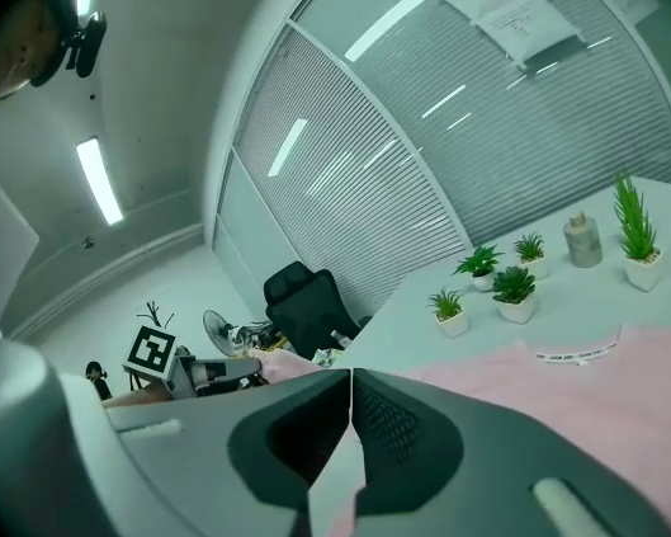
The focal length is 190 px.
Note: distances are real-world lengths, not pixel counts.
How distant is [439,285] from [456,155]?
514 mm

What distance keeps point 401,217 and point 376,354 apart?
659 mm

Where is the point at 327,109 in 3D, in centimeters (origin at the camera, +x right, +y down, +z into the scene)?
(-5.5, -81.6, 83.7)

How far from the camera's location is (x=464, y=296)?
40.8cm

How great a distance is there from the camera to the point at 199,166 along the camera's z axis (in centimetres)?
212.9

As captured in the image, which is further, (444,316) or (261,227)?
(261,227)

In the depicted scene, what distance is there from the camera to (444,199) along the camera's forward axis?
0.692 m

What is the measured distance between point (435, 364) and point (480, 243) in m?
0.651

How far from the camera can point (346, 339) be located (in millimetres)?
1176

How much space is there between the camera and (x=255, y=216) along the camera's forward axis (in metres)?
1.708

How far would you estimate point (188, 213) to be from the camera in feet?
9.032

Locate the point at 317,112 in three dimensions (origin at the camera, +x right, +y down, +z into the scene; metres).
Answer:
(-0.110, -0.835, 0.877)

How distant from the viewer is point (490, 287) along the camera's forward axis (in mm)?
346

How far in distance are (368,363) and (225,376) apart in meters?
0.308

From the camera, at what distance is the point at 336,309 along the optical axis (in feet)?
4.047

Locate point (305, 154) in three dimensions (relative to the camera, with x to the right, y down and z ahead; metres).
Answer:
(-0.189, -0.677, 1.055)

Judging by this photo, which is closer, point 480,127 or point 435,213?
point 480,127

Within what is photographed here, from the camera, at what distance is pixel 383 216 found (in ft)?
3.018

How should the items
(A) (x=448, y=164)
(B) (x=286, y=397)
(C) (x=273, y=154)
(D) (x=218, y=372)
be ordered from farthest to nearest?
(C) (x=273, y=154) → (A) (x=448, y=164) → (D) (x=218, y=372) → (B) (x=286, y=397)

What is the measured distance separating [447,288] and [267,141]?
4.751ft

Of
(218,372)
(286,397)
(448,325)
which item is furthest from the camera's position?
(448,325)

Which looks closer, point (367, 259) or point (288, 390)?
point (288, 390)

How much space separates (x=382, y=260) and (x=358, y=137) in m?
0.642
